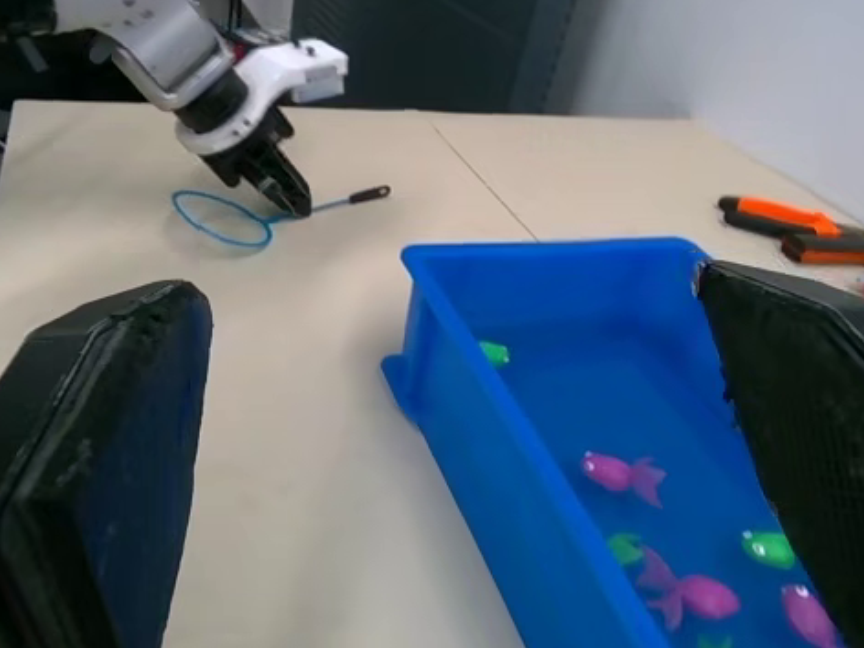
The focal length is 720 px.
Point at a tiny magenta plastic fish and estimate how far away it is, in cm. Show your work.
Location: (637, 476)
Endpoints: (584, 458), (658, 484)
Size in pixels = √((658 − 584)² + (484 − 458)²) = 78 px
True size ≈ 3.8 cm
Depth = focal length × true size ÷ size in pixels = 720 × 3.8 ÷ 78 = 35.1 cm
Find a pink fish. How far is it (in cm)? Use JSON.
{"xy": [707, 599], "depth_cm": 28.2}
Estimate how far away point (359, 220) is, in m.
0.529
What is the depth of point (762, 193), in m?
0.736
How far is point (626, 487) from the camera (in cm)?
33.6
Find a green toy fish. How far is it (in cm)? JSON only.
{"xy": [626, 540], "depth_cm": 30.8}
